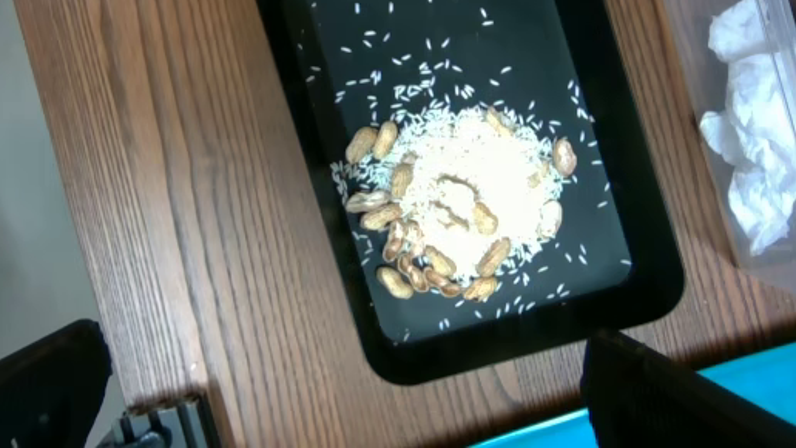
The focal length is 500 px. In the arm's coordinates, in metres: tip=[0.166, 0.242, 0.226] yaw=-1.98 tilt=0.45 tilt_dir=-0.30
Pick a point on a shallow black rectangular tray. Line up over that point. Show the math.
Shallow black rectangular tray: pixel (639, 295)
Where the gripper would land: (363, 219)
Offset right in the image ≈ 0.174 m
Offset up in the image ≈ -0.044 m
Image right, in the arm's axes = (cos(yaw), sin(yaw)) = (cos(-1.98), sin(-1.98)) = (-0.398, -0.917)
Image up, in the arm's axes = (-sin(yaw), cos(yaw)) = (0.917, -0.398)
Move = offset right × image right + offset up × image up = 0.174 × (-0.398, -0.917) + (-0.044) × (0.917, -0.398) = (-0.110, -0.142) m
Target = tip + move = (0.166, 0.242) + (-0.110, -0.142) = (0.056, 0.100) m
Length of the move = √((-0.110)² + (-0.142)²) = 0.180 m
Lined up before the move (within 0.02 m)? 0.180 ≥ 0.02, so no
